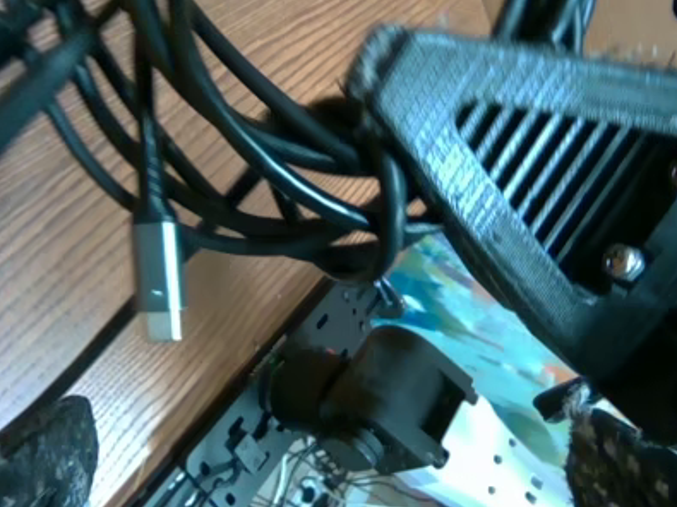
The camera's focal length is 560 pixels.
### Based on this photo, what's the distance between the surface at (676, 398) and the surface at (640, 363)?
1.0 centimeters

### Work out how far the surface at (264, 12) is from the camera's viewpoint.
46.1 centimeters

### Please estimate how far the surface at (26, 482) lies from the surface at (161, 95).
36.1 centimeters

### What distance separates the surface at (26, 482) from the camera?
7.5 centimeters

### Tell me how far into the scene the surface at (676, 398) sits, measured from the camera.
10.8 centimeters

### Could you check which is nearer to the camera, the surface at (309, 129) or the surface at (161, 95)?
the surface at (309, 129)

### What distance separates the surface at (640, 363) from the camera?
11.6 centimeters

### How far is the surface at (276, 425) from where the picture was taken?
43.2 centimeters

